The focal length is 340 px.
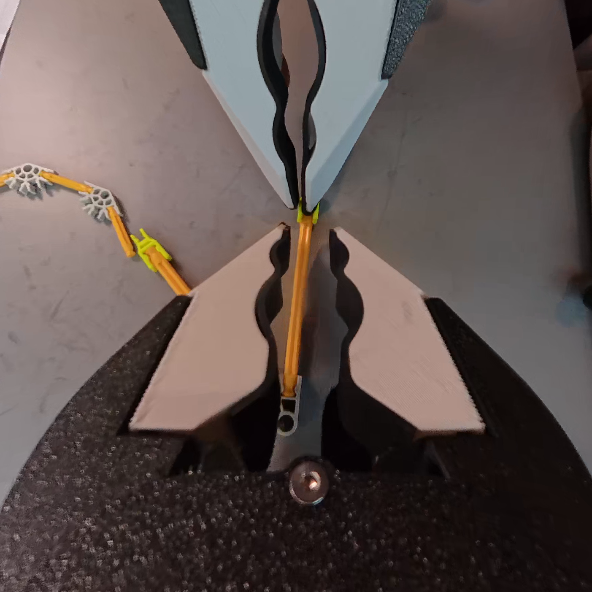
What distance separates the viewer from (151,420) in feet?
0.227

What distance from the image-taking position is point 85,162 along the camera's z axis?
0.167 metres

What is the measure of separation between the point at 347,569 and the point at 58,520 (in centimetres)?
4.3

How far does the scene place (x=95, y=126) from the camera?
170 millimetres

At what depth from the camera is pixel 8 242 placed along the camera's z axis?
0.526ft

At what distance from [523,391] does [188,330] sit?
0.077 meters

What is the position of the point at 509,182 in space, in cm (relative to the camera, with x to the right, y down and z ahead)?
(11.5, -6.2, 17.2)

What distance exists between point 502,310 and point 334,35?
0.458 feet

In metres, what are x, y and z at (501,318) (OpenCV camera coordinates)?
(0.100, 0.010, 0.160)

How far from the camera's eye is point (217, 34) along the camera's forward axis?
0.100 metres

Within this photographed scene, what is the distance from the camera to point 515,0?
0.191 m

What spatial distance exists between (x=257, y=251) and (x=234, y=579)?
0.086 metres

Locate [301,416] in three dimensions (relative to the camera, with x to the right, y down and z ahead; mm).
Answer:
(3, 51, 152)

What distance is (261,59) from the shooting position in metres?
0.104

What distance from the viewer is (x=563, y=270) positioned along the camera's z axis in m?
0.165

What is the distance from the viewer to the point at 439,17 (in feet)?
0.614
